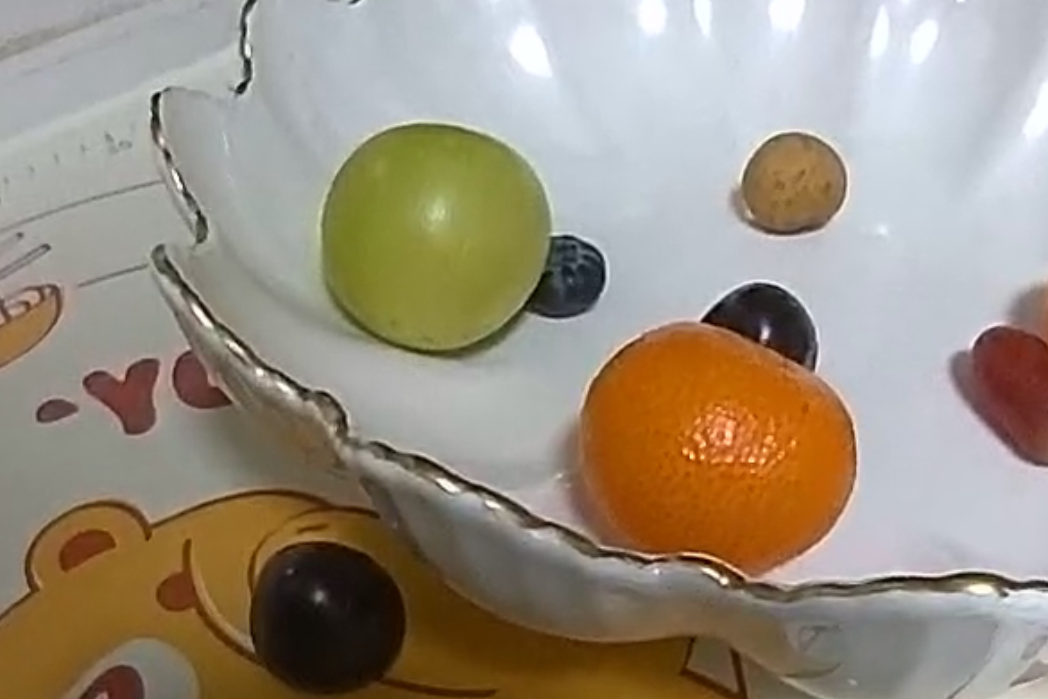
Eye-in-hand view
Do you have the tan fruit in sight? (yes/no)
yes

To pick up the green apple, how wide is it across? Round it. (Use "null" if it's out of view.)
I'd put it at 5 cm.

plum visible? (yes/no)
yes

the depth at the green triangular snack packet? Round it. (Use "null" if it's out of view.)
null

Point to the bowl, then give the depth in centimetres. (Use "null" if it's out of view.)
(898,81), 31 cm

